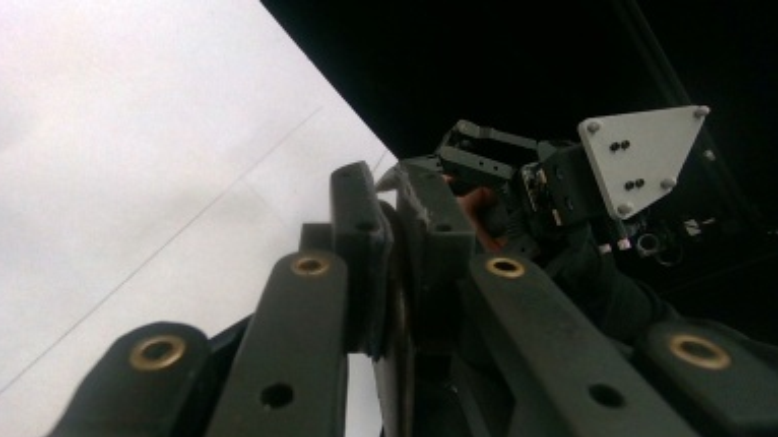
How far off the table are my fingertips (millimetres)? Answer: 175 millimetres.
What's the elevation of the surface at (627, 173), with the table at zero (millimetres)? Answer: 217 millimetres.
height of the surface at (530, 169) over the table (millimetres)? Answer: 173 millimetres.
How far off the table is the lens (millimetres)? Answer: 230 millimetres.
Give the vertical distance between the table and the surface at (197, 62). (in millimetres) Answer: 0 millimetres.
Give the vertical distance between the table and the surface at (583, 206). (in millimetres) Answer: 189 millimetres.
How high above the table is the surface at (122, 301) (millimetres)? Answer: 0 millimetres.
